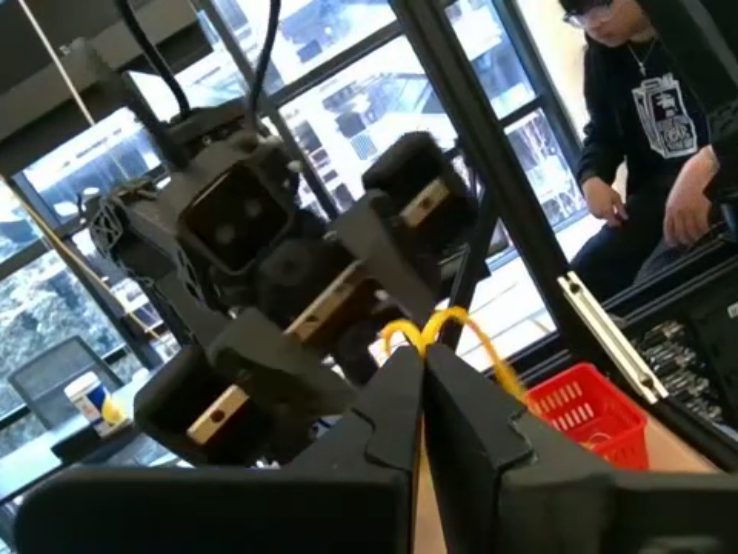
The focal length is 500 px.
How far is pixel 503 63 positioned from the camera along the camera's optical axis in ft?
10.334

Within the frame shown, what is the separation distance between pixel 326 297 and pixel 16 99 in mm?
3250

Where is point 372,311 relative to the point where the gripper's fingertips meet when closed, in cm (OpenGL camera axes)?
(-0.9, 0.3, -13.9)

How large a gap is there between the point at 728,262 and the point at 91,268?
3.293 meters

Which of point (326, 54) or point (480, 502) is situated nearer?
point (480, 502)

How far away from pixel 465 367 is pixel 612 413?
0.413 meters

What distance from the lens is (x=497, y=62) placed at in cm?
315.8

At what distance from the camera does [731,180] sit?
20.77 inches

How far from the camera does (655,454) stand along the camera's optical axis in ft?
1.349

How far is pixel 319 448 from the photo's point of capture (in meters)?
0.063

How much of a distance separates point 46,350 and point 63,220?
0.794m

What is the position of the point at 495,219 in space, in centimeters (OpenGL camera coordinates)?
(13.4, 6.1, -52.5)

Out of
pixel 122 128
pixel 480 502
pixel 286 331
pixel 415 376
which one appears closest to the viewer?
pixel 480 502

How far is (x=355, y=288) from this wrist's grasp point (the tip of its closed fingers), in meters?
0.131

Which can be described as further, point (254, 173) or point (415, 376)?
point (254, 173)

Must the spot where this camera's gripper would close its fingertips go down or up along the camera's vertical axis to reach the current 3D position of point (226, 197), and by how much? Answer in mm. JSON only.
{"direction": "up", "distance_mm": 57}

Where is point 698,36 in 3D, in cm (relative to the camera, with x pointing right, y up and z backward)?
(33.1, 24.2, -49.5)

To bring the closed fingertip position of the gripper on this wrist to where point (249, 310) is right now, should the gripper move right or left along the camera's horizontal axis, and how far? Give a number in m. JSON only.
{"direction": "left", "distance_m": 0.063}

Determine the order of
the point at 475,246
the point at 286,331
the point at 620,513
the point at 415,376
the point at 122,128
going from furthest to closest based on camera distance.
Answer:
1. the point at 122,128
2. the point at 475,246
3. the point at 286,331
4. the point at 415,376
5. the point at 620,513

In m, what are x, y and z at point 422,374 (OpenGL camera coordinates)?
(0.010, -0.018, -0.090)

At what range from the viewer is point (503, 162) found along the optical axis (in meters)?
0.506

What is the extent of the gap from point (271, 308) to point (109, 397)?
1.873 m

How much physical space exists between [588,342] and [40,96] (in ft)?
10.346

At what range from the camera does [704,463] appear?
1.255 feet

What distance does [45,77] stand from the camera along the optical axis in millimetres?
2700

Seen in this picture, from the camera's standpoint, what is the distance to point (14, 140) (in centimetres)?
277.4

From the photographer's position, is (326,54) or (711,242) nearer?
(711,242)
